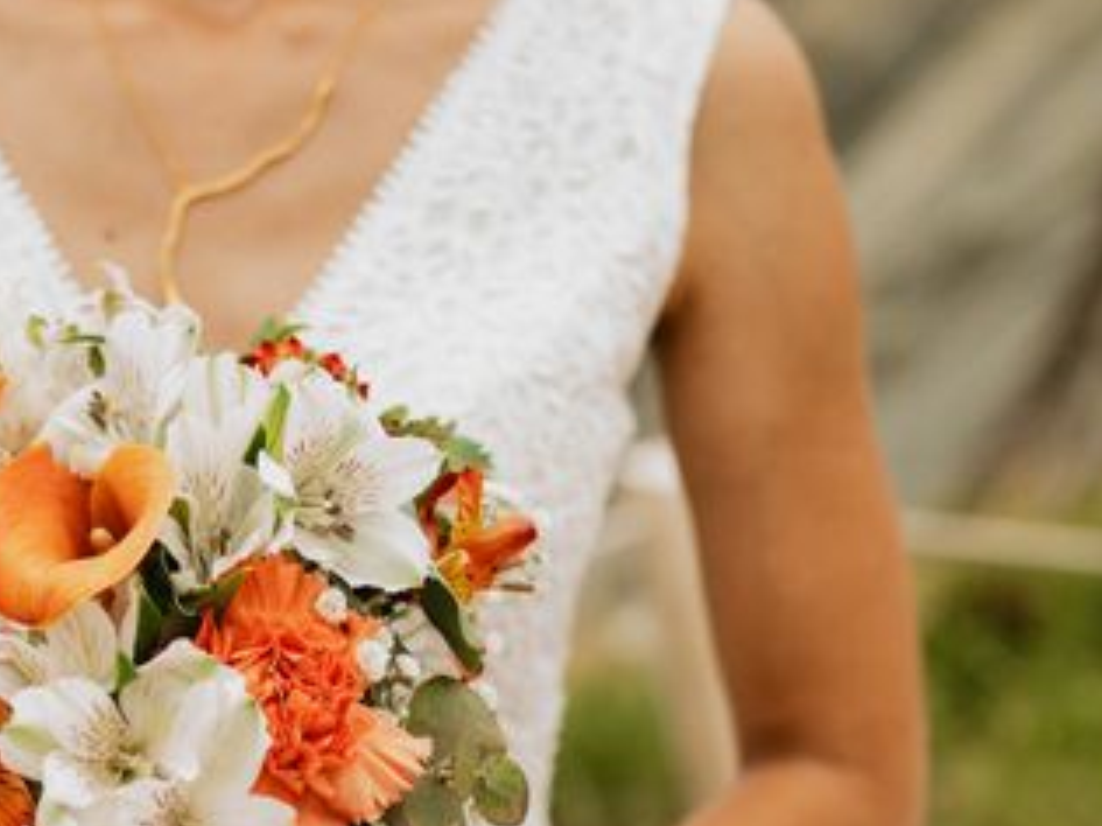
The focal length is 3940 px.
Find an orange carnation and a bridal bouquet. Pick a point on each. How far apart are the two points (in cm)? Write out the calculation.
Orange carnation: at (313, 705), depth: about 113.5 cm
Bridal bouquet: at (106, 733), depth: about 112.5 cm
Difference across the image: about 6.0 cm
Depth difference = 113.5 - 112.5 = 1.0 cm
Straight-line distance = sqrt(difference across the image^2 + depth difference^2) = sqrt(6.0^2 + 1.0^2) = 6.1 cm
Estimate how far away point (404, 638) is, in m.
1.204
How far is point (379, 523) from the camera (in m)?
1.166
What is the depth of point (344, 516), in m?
1.168
